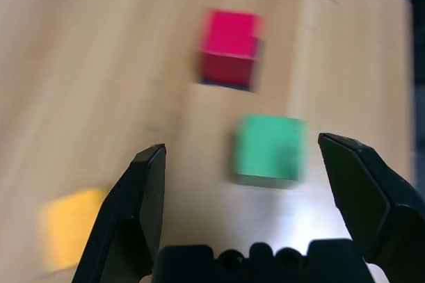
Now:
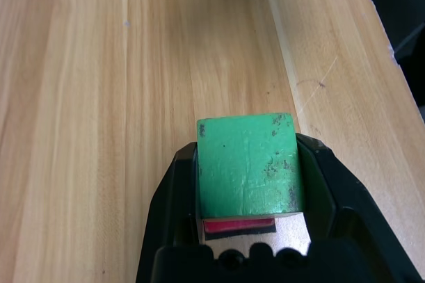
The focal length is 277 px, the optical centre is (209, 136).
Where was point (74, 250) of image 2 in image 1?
[103, 59]
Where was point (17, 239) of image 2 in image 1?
[63, 40]
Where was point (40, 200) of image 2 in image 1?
[88, 20]
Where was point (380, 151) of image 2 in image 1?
[374, 59]
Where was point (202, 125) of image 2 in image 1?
moved
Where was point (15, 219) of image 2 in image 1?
[65, 27]
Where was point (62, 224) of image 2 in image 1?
[99, 40]
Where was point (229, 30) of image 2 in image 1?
out of view
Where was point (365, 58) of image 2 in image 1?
out of view
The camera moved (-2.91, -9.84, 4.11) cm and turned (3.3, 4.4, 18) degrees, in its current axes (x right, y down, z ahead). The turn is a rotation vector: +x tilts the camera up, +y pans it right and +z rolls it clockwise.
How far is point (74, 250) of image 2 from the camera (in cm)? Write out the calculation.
Same point in image 1: (103, 59)
Lens distortion: small
Corrected for the turn = (103, 59) rotated by (-3.3, -4.4, -18) degrees = (63, 114)
Parallax in y = 114 - 250 = -136 px
Pixels from centre = 114 - 136 = -22 px
Depth = (focal length · move down - pixels from centre · move ahead) / parallax = (277 · (-9.84) - (-22) · 4.11) / (-136) = (-2725.68 - (-90.42)) / (-136) = -2635.26 / (-136) = 19.4 cm
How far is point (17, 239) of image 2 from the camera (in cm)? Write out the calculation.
Same point in image 1: (63, 40)
Lens distortion: small
Corrected for the turn = (63, 40) rotated by (-3.3, -4.4, -18) degrees = (16, 108)
Parallax in y = 108 - 239 = -131 px
Pixels from centre = 108 - 136 = -28 px
Depth = (focal length · move down - pixels from centre · move ahead) / parallax = (277 · (-9.84) - (-28) · 4.11) / (-131) = (-2725.68 - (-115.08)) / (-131) = -2610.6 / (-131) = 19.9 cm
